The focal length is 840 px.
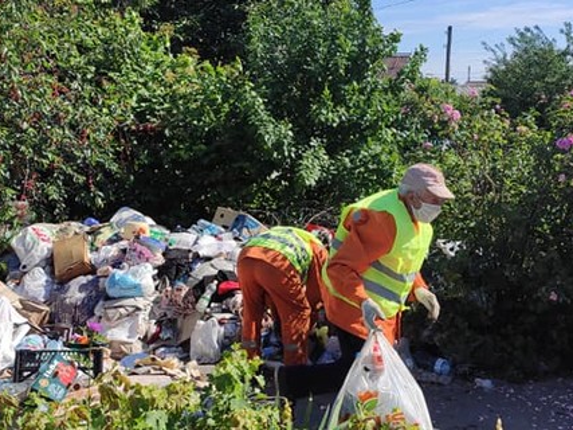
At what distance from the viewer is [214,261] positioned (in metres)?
6.30

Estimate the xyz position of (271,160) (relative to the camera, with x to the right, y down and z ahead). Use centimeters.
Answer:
(-14, -50, 781)

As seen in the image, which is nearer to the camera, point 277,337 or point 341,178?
point 277,337

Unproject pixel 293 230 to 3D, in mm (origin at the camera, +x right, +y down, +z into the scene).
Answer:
(38, 87, 4792)

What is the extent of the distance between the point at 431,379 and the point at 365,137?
333cm

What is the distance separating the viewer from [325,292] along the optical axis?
13.7 ft

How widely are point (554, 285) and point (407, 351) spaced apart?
1.03 metres

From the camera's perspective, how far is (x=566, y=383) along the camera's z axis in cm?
519

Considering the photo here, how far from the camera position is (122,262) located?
21.0ft

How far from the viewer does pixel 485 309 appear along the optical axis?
208 inches

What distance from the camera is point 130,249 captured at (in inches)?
253

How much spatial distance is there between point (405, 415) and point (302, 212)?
480cm

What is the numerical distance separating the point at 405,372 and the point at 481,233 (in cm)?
232

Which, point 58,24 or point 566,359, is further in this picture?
point 58,24

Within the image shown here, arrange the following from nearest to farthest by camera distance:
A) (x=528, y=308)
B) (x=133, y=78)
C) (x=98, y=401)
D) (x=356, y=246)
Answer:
(x=98, y=401) → (x=356, y=246) → (x=528, y=308) → (x=133, y=78)

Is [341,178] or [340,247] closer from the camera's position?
[340,247]

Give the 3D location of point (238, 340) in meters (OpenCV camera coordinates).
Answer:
(-0.31, 0.82, 5.51)

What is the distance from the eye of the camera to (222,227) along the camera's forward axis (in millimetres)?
7320

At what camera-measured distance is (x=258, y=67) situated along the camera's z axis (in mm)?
8176

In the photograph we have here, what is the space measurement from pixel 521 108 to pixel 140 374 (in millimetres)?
20415

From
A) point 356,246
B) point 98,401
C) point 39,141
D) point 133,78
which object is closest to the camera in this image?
point 98,401

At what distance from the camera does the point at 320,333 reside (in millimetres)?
5262

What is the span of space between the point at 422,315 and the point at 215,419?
315 cm
